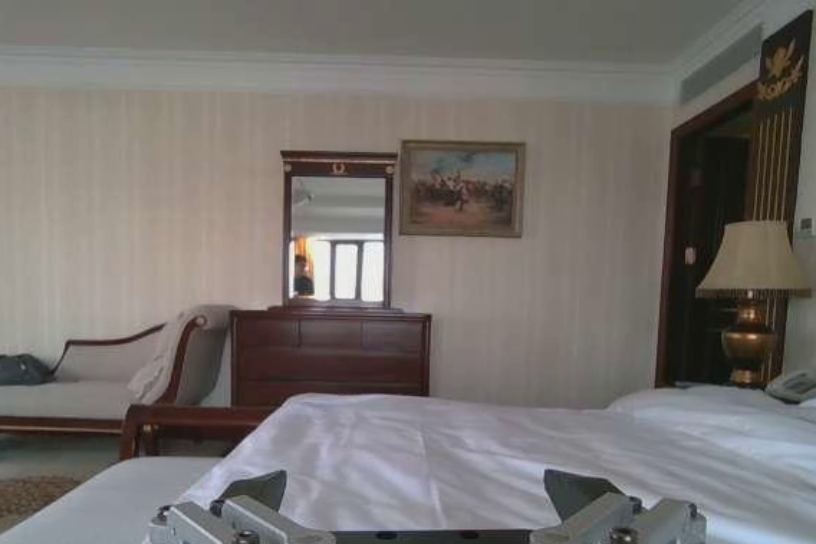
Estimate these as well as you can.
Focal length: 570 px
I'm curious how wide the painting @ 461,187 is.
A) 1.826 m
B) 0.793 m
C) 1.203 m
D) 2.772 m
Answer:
B
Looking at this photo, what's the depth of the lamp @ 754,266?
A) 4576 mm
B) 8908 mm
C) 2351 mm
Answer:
C
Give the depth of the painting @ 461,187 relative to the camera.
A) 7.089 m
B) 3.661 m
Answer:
B
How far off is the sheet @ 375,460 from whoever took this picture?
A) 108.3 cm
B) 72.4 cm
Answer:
A
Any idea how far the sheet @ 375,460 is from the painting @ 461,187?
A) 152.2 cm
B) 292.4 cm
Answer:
B
